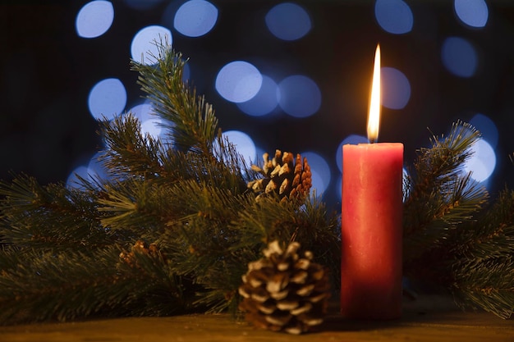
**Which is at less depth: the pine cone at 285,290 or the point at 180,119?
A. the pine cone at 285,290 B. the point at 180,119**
A

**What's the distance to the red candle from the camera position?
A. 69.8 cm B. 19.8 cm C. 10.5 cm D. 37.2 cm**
A

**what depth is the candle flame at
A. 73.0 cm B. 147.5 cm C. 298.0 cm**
A

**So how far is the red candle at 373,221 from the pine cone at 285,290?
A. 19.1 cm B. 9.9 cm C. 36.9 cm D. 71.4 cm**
B

